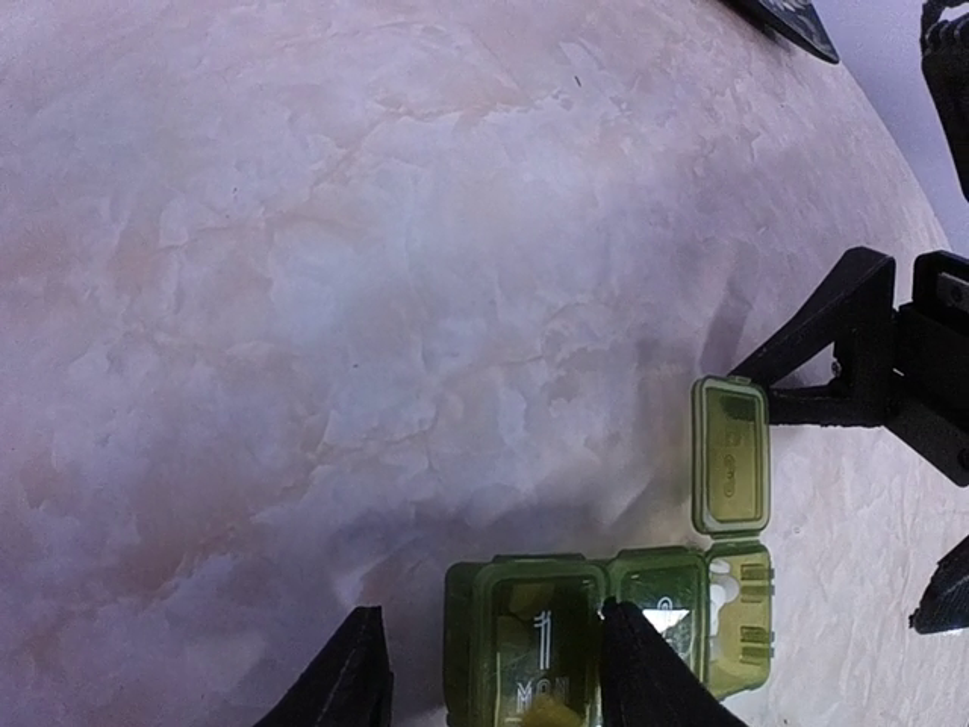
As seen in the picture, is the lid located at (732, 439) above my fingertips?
Yes.
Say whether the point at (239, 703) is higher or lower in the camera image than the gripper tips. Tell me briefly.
In the camera image, the point at (239, 703) appears lower than the gripper tips.
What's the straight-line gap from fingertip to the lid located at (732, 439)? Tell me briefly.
Roughly 0.077 m.
